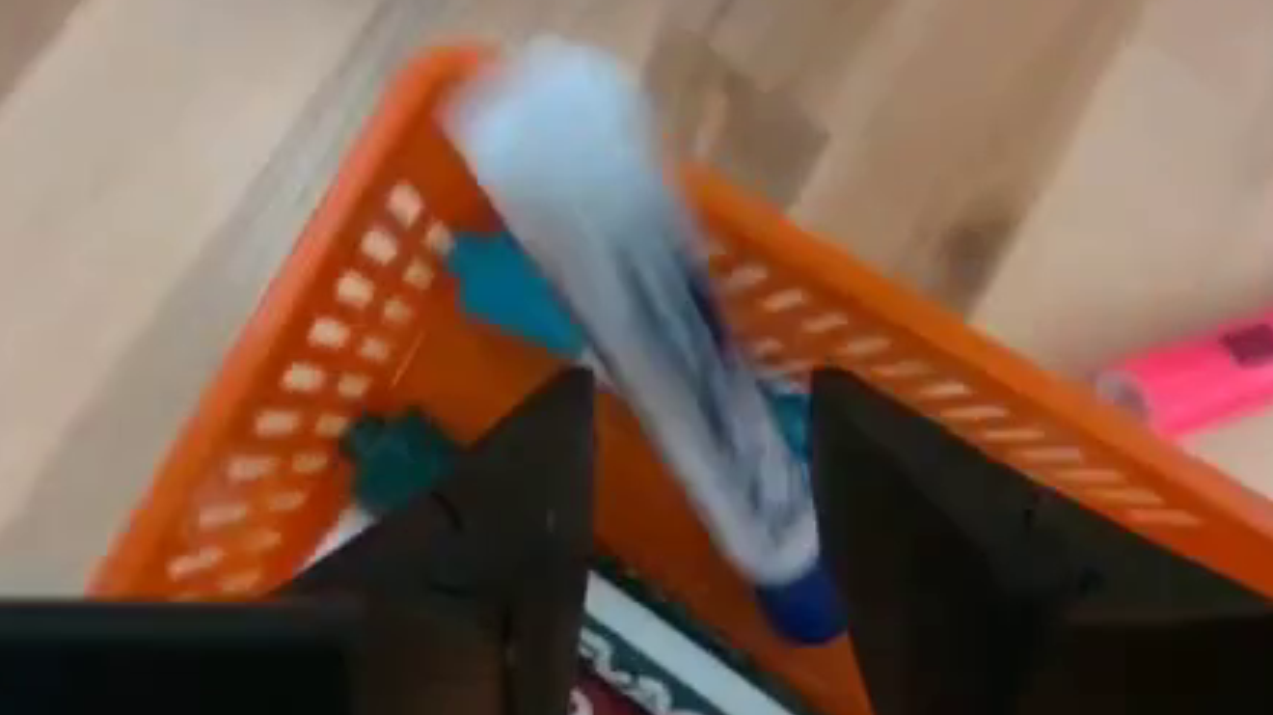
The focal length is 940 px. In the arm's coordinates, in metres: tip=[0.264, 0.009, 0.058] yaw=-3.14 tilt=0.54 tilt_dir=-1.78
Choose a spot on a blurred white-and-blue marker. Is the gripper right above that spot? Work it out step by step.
Blurred white-and-blue marker: at (646, 314)
Going straight down, the gripper lands at: (703, 416)
Error right in the picture ≈ -0.007 m
Error up in the picture ≈ 0.012 m
Picture right, in the arm's axes = (cos(yaw), sin(yaw)) = (cos(-3.14), sin(-3.14)) = (-1.000, -0.002)
Picture up, in the arm's axes = (-sin(yaw), cos(yaw)) = (0.002, -1.000)
Move = error right × picture right + error up × picture up = -0.007 × (-1.000, -0.002) + 0.012 × (0.002, -1.000) = (0.007, -0.012) m
New position = tip + move = (0.264, 0.009) + (0.007, -0.012) = (0.271, -0.003) m
Distance to move = √(0.007² + (-0.012)²) = 0.014 m
Lined up (within 0.02 m)? 0.014 < 0.02, so yes
